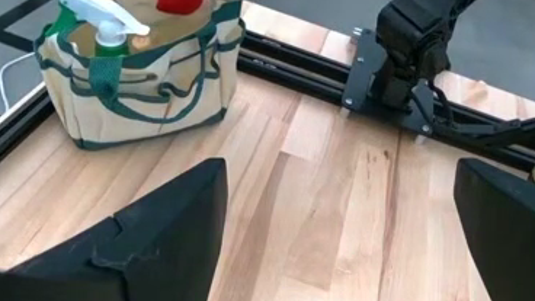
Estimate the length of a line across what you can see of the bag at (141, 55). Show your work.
True span ≈ 19.9 cm
Edges: (44, 77), (243, 33)
Span in pixels = √((243 − 44)² + (77 − 33)²) = 204 px
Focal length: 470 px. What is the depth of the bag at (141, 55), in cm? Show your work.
Distance from the camera = focal length × true span ÷ span in pixels = 470 × 19.9 ÷ 204 = 45.8 cm
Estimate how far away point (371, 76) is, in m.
0.686
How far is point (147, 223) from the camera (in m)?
0.074
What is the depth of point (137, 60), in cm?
41.6
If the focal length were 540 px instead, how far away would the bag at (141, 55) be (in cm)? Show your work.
Distance from the camera = focal length × true span ÷ span in pixels = 540 × 19.9 ÷ 204 = 52.7 cm
